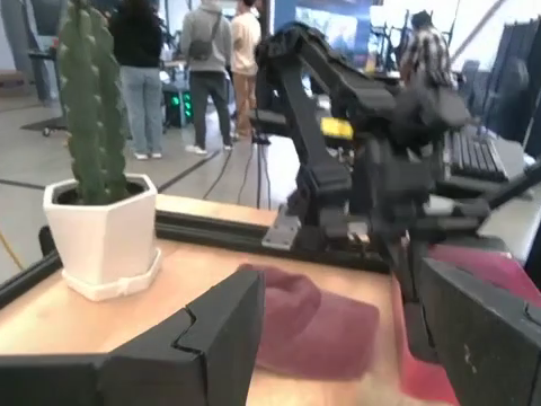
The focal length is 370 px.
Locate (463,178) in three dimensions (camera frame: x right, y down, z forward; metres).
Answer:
(0.489, -0.062, 0.879)

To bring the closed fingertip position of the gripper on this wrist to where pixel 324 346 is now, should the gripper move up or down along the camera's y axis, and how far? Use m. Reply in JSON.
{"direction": "down", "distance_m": 0.144}

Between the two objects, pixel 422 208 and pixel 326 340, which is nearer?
pixel 422 208

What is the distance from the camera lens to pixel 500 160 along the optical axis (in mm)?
976

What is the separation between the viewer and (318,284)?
571 mm

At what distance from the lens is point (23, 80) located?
18.240ft

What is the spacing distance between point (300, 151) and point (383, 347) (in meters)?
0.322

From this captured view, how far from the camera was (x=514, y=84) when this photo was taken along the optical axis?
13.635 ft

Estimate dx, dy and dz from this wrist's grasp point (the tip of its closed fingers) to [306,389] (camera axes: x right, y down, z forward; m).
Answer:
(0.018, 0.183, 0.283)

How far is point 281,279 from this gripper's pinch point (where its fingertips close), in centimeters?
38.6

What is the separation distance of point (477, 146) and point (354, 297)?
0.818 m

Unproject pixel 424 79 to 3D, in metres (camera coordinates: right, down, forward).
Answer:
(0.158, -0.127, 0.362)

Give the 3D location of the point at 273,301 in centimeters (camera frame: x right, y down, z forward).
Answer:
(0.4, 11.6, 43.1)

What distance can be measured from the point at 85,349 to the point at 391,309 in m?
0.400

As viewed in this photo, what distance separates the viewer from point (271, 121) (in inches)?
43.89

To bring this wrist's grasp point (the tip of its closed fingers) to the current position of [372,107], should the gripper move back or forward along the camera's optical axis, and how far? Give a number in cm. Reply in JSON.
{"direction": "forward", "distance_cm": 29.3}

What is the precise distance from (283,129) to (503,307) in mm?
1055

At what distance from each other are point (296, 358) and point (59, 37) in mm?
450

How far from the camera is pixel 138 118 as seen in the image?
3.753 meters

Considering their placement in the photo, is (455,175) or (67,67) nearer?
(67,67)

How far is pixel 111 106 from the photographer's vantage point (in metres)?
0.474

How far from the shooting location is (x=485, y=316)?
69mm

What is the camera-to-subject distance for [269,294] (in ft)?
1.447

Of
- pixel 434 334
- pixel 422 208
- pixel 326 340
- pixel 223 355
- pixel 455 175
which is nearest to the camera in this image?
pixel 223 355

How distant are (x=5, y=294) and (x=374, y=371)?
48.7cm

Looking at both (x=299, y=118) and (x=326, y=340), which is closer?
(x=326, y=340)

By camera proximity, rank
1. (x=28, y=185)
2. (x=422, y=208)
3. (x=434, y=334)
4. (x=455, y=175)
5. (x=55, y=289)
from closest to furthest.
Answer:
(x=434, y=334), (x=422, y=208), (x=55, y=289), (x=455, y=175), (x=28, y=185)
